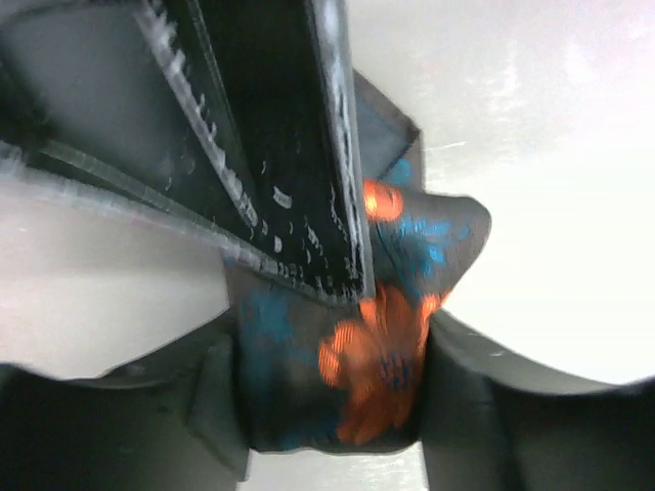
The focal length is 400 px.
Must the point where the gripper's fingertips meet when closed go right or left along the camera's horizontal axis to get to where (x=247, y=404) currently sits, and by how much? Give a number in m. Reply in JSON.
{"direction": "left", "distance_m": 0.023}

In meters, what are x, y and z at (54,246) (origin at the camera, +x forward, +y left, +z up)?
(0.155, 0.109, 0.000)

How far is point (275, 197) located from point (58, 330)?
129 millimetres

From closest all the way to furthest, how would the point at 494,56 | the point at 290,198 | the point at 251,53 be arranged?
1. the point at 251,53
2. the point at 290,198
3. the point at 494,56

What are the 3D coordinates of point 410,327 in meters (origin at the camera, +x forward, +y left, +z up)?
(0.101, -0.020, -0.021)

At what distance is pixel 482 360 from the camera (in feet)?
0.27

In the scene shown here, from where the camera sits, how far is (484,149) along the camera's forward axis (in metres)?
0.15

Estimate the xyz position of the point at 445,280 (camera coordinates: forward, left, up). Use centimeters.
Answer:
(10.2, -2.9, -0.9)

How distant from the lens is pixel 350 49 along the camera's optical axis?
0.14m

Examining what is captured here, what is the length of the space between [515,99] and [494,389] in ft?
0.40

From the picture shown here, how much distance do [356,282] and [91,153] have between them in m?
0.06

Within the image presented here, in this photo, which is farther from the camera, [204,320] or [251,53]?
[204,320]

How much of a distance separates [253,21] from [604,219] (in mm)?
148

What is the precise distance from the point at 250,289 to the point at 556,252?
11.7 cm

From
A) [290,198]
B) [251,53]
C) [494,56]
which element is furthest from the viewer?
[494,56]

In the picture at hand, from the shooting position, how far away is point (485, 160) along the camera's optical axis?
0.15m

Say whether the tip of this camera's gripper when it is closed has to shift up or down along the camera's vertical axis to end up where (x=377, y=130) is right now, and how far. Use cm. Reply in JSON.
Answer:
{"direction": "up", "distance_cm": 6.1}

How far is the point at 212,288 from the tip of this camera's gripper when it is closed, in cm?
4.8

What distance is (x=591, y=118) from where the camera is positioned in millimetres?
146

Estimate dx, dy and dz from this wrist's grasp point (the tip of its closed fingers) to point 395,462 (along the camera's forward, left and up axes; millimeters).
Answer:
(12, -25, -69)

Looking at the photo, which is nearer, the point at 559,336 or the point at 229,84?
the point at 229,84

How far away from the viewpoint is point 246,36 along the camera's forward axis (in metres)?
0.06

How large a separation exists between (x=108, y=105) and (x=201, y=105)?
15mm

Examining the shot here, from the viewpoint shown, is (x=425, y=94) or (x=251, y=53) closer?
(x=251, y=53)

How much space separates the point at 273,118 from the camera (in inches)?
2.81

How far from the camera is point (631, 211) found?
15.0 cm

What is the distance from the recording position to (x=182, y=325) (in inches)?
6.18
